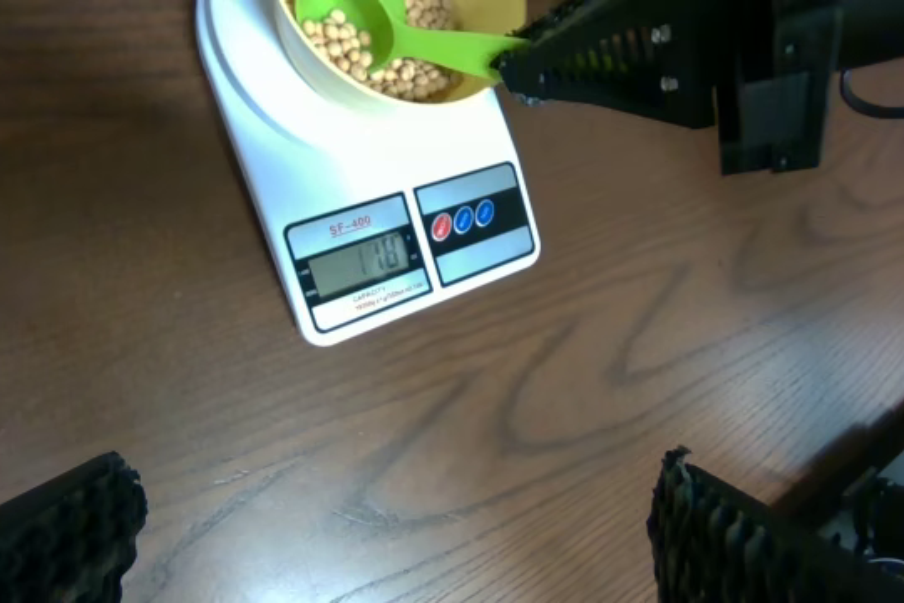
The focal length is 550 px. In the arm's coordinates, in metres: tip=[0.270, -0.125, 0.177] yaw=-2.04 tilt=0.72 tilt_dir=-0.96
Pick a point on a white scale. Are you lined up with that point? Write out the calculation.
White scale: pixel (394, 208)
Where the gripper would land if lowered vertically: (252, 426)
Gap right in the picture ≈ 0.064 m
Gap up in the picture ≈ 0.112 m
Picture right, in the arm's axes = (cos(yaw), sin(yaw)) = (cos(-2.04), sin(-2.04)) = (-0.452, -0.892)
Picture up, in the arm's axes = (-sin(yaw), cos(yaw)) = (0.892, -0.452)
Move = gap right × picture right + gap up × picture up = 0.064 × (-0.452, -0.892) + 0.112 × (0.892, -0.452) = (0.071, -0.108) m
Goal = tip + move = (0.270, -0.125) + (0.071, -0.108) = (0.341, -0.233) m
Length of the move = √(0.071² + (-0.108)²) = 0.129 m
Lined up (within 0.02 m)? 0.129 ≥ 0.02, so no
